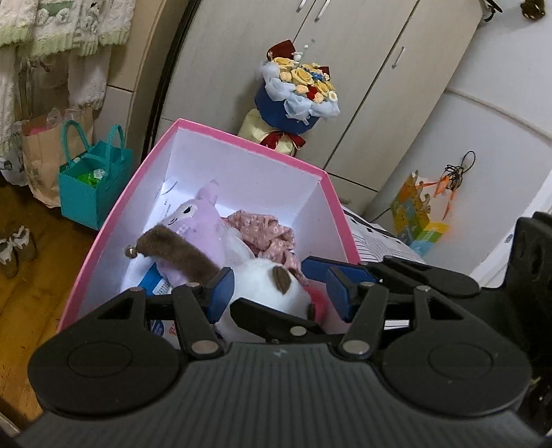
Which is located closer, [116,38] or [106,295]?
[106,295]

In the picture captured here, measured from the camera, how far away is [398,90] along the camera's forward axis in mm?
902

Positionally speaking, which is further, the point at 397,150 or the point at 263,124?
the point at 397,150

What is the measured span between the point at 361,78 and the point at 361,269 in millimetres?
923

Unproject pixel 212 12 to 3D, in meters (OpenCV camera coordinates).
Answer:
(-0.220, -0.668, 0.642)

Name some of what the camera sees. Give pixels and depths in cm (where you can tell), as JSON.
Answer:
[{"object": "teal bag", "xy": [93, 186], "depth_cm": 65.1}, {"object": "purple plush", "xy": [198, 221], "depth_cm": 21.1}, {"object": "pink box", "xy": [242, 143], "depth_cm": 30.7}, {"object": "bell", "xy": [131, 251]}, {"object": "pink floral cloth", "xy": [269, 234], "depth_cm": 26.4}, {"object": "flower bouquet", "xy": [297, 90], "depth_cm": 62.0}]

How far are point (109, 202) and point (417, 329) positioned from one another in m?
0.986

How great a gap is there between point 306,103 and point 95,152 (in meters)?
0.821

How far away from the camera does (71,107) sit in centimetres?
69.3

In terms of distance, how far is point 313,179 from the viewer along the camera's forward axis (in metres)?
0.341

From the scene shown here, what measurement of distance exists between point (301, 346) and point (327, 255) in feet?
0.723

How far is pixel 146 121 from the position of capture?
41.97 inches

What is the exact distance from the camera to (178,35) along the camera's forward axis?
71.9 centimetres

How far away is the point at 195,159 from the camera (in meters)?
0.314

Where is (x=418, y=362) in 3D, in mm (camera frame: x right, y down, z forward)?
(35, 37, 49)

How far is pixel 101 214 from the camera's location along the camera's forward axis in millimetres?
754

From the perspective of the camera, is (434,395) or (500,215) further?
(500,215)

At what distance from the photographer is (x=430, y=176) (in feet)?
3.137
